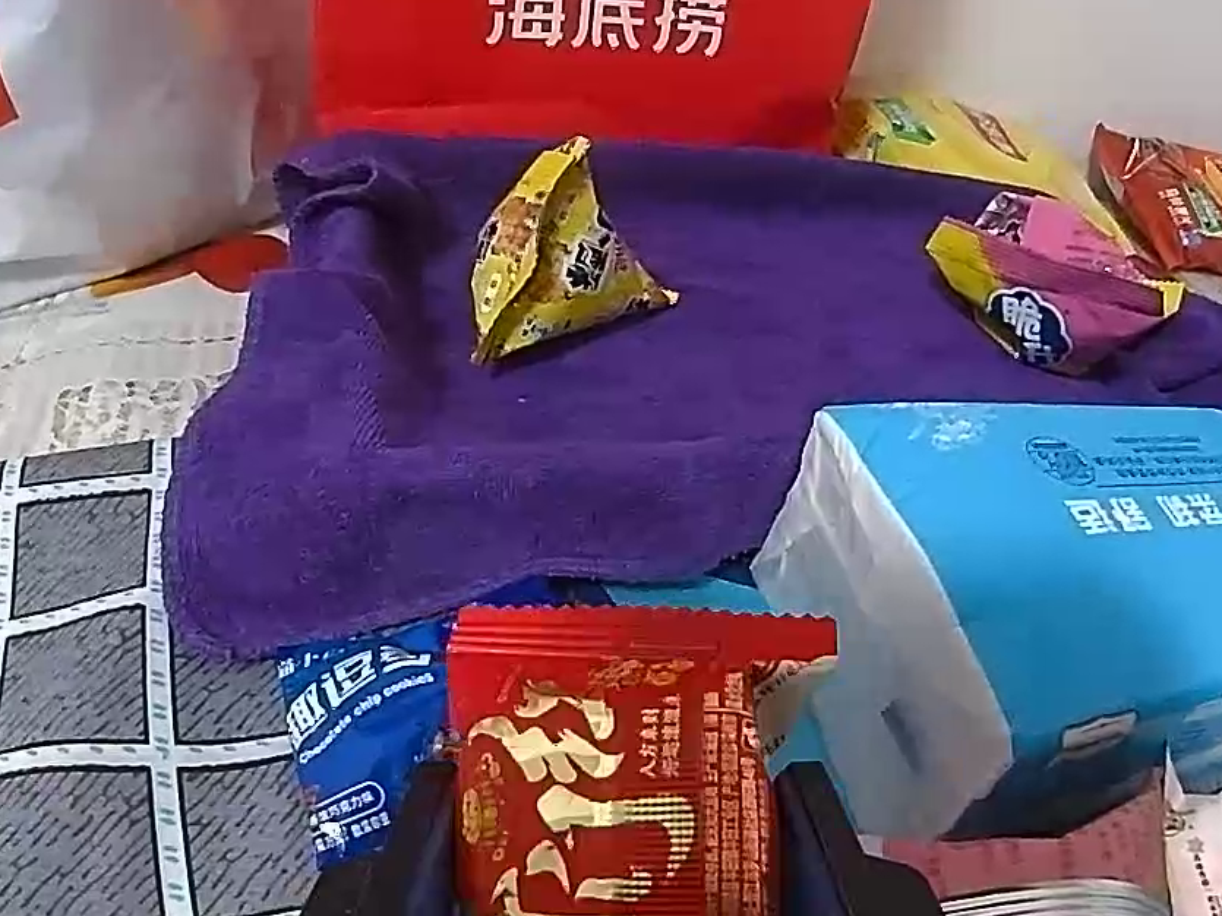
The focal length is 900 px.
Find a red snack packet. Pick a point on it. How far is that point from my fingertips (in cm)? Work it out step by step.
Where the fingertips would meet: at (615, 793), depth ≈ 13.1 cm
Red snack packet: at (615, 798), depth ≈ 10.1 cm
Forward = object depth − fingertip depth = 10.1 − 13.1 = -3.0 cm
Right of the fingertips ≈ 0.0 cm
Down from the fingertips ≈ -0.7 cm
Distance = √(forward² + right² + down²) = √((-3.0)² + 0.0² + (-0.7)²) = 3.1 cm
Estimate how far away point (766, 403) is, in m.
0.271
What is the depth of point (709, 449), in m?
0.195
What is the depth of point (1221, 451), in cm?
19.0
